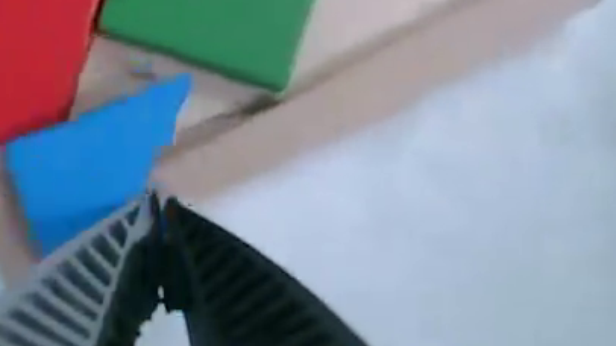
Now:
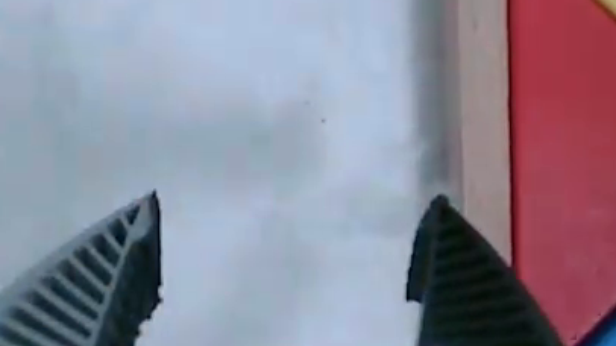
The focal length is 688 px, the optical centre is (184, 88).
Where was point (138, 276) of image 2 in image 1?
on the gripper
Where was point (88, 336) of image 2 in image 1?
on the gripper
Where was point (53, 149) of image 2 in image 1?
out of view
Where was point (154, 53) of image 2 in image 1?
out of view
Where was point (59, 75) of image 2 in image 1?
out of view
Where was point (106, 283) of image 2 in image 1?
on the gripper
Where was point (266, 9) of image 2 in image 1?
out of view
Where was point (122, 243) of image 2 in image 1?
on the gripper
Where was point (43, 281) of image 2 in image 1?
on the gripper
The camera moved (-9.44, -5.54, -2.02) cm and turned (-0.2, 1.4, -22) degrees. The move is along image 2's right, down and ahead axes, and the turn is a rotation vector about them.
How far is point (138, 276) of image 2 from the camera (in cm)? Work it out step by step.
Same point in image 1: it moves with the camera, so can't triangulate
Depth by eye: about 11.3 cm
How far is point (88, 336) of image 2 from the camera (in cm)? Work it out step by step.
Same point in image 1: it moves with the camera, so can't triangulate
Depth by eye: about 9.6 cm
